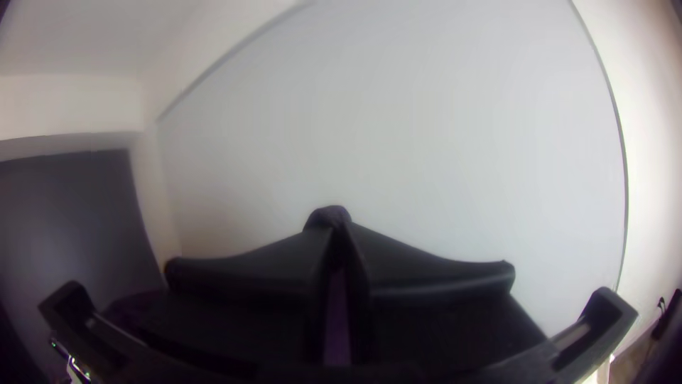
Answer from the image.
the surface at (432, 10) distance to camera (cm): 54.2
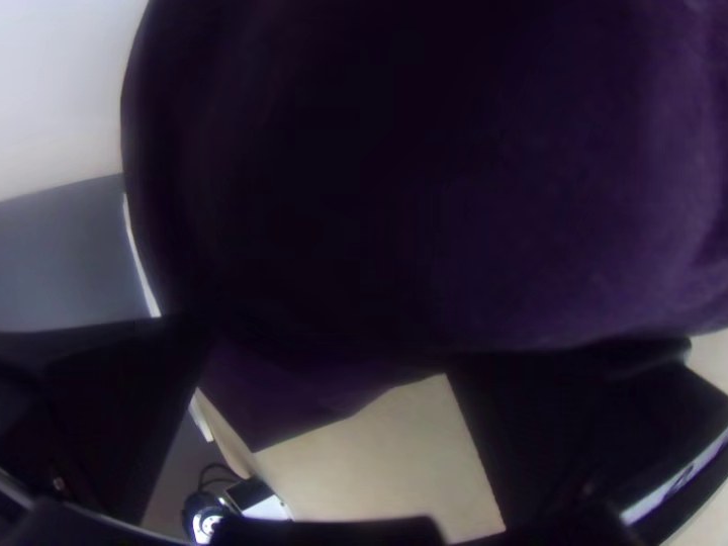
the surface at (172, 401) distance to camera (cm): 7.3
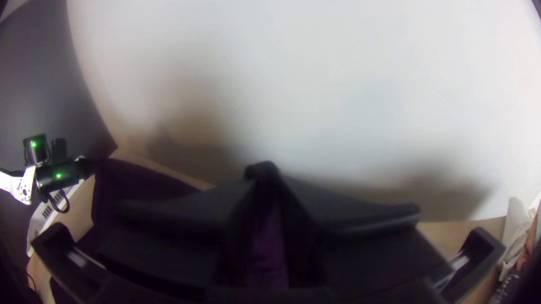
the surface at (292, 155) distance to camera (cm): 38.7
